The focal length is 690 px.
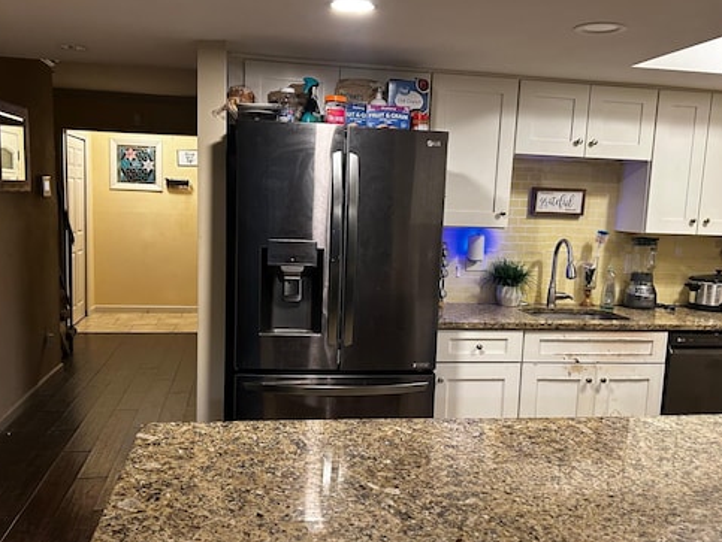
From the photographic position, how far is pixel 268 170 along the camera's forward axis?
2930mm

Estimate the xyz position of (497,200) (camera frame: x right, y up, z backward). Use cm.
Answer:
(73, 37, -369)

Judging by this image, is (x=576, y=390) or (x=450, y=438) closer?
(x=450, y=438)

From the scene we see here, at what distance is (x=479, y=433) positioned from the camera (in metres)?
1.75

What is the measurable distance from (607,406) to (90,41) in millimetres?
3143

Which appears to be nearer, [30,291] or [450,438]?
[450,438]

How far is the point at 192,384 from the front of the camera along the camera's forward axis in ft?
17.5

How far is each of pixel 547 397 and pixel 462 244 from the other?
1.01m

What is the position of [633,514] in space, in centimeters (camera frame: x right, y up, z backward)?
(52, -47, -130)

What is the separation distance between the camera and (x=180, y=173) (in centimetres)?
793

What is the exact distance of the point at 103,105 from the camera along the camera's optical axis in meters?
5.82

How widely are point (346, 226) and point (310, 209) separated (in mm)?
170

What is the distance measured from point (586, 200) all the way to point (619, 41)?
4.79 ft

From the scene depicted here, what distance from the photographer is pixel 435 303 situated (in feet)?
10.3

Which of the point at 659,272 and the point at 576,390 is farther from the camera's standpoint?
the point at 659,272

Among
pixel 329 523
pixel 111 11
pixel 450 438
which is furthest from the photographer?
pixel 111 11

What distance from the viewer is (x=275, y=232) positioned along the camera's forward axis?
2.96 metres

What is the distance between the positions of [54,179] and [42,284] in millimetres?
889

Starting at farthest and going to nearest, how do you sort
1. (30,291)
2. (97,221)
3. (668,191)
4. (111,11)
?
(97,221), (30,291), (668,191), (111,11)

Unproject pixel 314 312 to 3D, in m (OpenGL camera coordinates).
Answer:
(-0.21, -0.19, -3.06)

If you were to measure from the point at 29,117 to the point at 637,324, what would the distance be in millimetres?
4038

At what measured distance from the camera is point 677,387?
3661 mm

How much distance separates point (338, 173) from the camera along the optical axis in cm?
294
